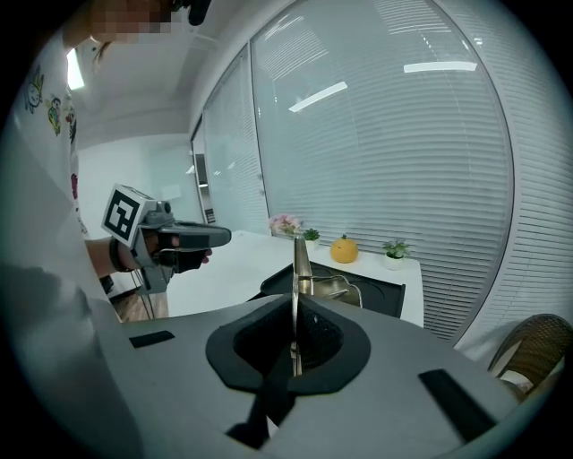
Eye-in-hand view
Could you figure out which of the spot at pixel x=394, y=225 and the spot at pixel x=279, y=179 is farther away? the spot at pixel x=279, y=179
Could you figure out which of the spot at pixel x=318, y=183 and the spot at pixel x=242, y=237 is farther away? the spot at pixel x=242, y=237
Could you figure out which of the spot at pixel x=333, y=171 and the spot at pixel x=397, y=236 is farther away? the spot at pixel x=333, y=171
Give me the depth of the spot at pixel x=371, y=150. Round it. Close to 35 centimetres.
